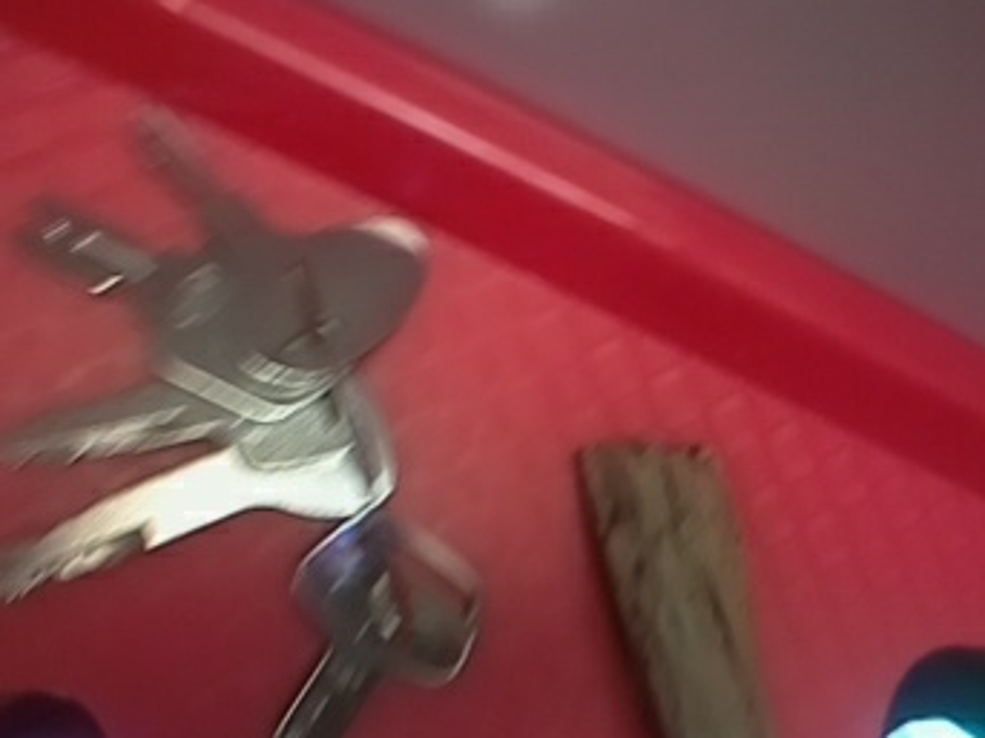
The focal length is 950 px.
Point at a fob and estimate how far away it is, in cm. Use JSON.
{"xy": [684, 644], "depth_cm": 14.7}
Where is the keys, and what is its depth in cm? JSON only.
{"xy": [231, 400], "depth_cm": 14.7}
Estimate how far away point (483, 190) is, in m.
0.154
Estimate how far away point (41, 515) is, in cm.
13.9
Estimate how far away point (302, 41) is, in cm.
14.4
